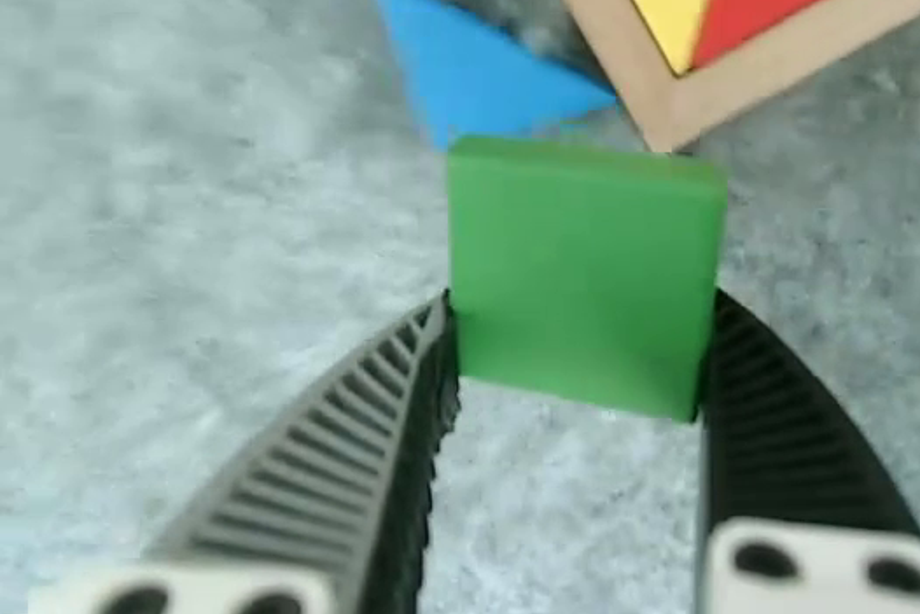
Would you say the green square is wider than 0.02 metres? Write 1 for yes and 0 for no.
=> 1
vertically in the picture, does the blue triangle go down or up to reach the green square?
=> down
